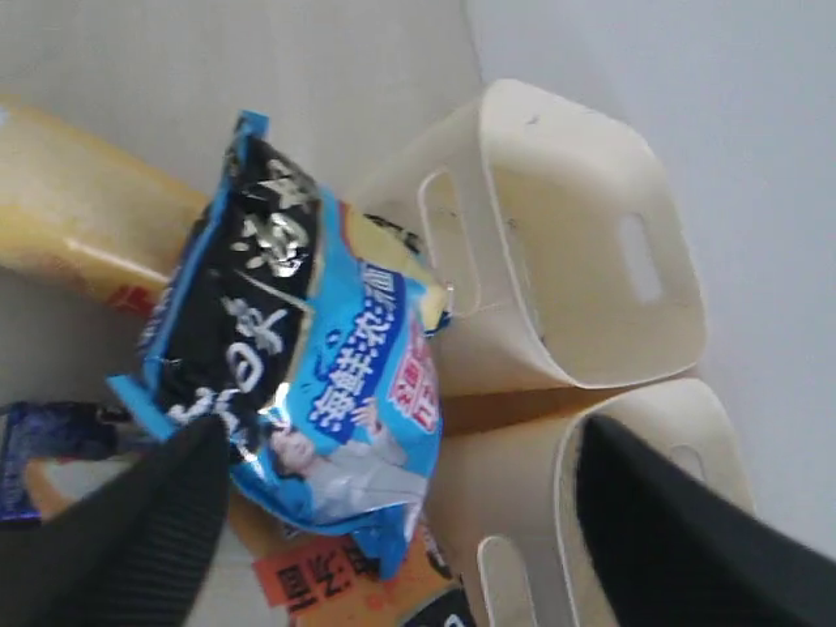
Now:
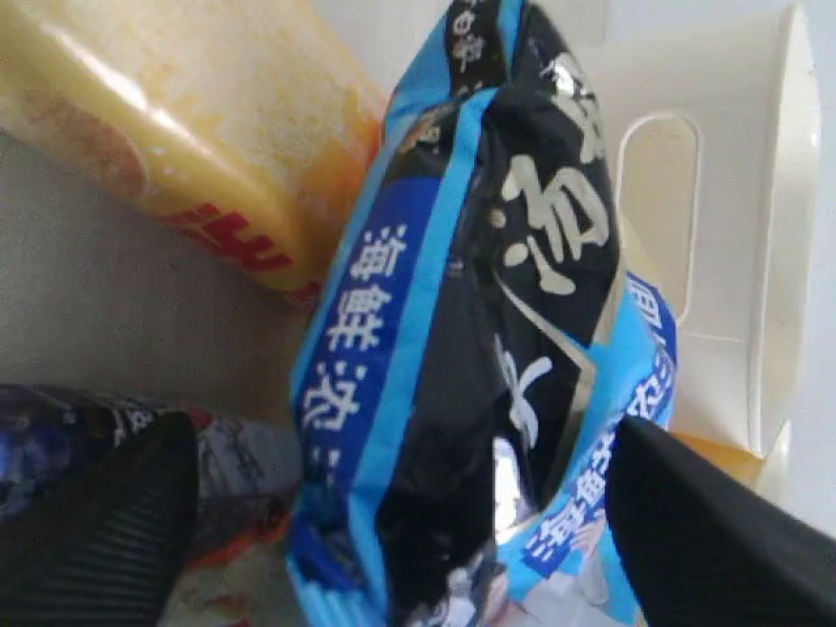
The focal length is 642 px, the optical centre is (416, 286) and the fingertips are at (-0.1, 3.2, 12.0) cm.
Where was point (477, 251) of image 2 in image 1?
[220, 261]
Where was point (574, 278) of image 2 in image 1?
[292, 267]
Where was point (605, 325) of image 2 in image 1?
[316, 287]
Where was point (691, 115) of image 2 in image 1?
[448, 167]
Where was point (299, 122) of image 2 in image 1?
[156, 231]
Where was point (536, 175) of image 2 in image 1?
[260, 221]
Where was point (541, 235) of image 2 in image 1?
[269, 250]
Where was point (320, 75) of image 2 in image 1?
[165, 204]
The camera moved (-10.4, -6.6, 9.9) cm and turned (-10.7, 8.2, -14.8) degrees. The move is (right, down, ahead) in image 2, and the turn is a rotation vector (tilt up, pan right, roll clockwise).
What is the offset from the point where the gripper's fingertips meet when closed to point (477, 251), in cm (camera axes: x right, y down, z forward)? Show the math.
In image 1: (220, 261)
Lens distortion: small
Without the rotation = (220, 261) rotated by (10.7, -8.2, 14.8) degrees = (137, 68)
Parallax in x = 137 - 477 = -340 px
Pixels from centre = 137 - 416 = -279 px
Depth = (focal length * move right - pixels from centre * move ahead) / parallax = (642 * (-10.4) - (-279) * 9.9) / (-340) = (-6676.8 - (-2762.1)) / (-340) = -3914.7 / (-340) = 11.5 cm
Right of the camera = (x - centre x) * depth / focal length = (477 - 416) * 11.5 / 642 = 1.1 cm
Down from the camera = (y - centre y) * depth / focal length = (251 - 286) * 11.5 / 642 = -0.6 cm
From the fingertips = (right, down, depth) - fingertips = (1.1, -0.6, 11.5) - (-0.1, 3.2, 12.0) = (1.2, -3.8, -0.5) cm
Between the fingers? no
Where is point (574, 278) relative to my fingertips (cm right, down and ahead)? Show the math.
In image 1: (292, 267)
Lens distortion: small
Without the rotation = (292, 267) rotated by (10.7, -8.2, 14.8) degrees = (215, 97)
Parallax in x = 215 - 574 = -359 px
Pixels from centre = 215 - 416 = -201 px
Depth = (focal length * move right - pixels from centre * move ahead) / parallax = (642 * (-10.4) - (-201) * 9.9) / (-359) = (-6676.8 - (-1989.9)) / (-359) = -4686.9 / (-359) = 13.1 cm
Right of the camera = (x - centre x) * depth / focal length = (574 - 416) * 13.1 / 642 = 3.2 cm
Down from the camera = (y - centre y) * depth / focal length = (278 - 286) * 13.1 / 642 = -0.2 cm
From the fingertips = (right, down, depth) - fingertips = (3.2, -0.2, 13.1) - (-0.1, 3.2, 12.0) = (3.3, -3.4, 1.1) cm
Between the fingers? no
